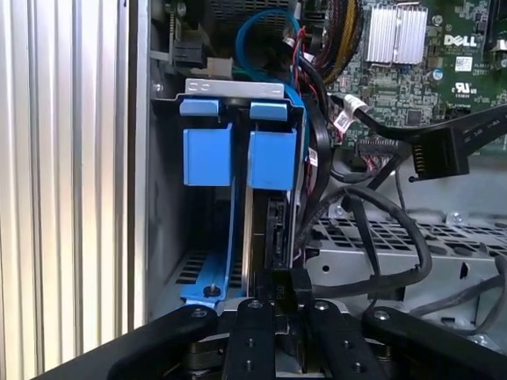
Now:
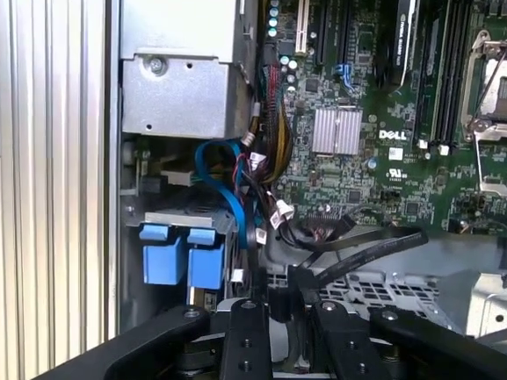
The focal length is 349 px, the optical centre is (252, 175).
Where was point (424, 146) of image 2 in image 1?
[505, 47]
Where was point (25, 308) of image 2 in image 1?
[5, 274]
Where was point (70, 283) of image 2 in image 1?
[62, 240]
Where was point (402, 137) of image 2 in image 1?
[472, 43]
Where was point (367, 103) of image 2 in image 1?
[431, 2]
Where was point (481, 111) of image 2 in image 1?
out of view
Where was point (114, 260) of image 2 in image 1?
[143, 142]
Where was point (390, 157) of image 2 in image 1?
[457, 68]
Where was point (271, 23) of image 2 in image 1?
out of view
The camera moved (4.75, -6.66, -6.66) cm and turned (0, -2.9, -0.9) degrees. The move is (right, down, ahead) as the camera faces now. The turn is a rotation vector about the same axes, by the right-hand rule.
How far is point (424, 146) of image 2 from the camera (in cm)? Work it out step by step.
In image 1: (505, 47)
Lens distortion: small
Corrected for the turn = (505, 47) rotated by (0, 2.9, 0.9) degrees = (535, 46)
Parallax in x = 535 - 424 = 111 px
Pixels from centre = 535 - 252 = 283 px
Depth = (focal length × move right - pixels from centre × move ahead) / parallax = (349 × 4.75 - 283 × (-6.66)) / 111 = (1657.75 - (-1884.78)) / 111 = 3542.53 / 111 = 31.9 cm
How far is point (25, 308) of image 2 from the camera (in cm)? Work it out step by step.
In image 1: (5, 274)
Lens distortion: small
Corrected for the turn = (5, 274) rotated by (0, 2.9, 0.9) degrees = (29, 267)
Parallax in y = 267 - 308 = -41 px
Pixels from centre = 267 - 175 = 92 px
Depth = (focal length × move down - pixels from centre × move ahead) / parallax = (349 × (-6.66) - 92 × (-6.66)) / (-41) = (-2324.34 - (-612.72)) / (-41) = -1711.62 / (-41) = 41.7 cm
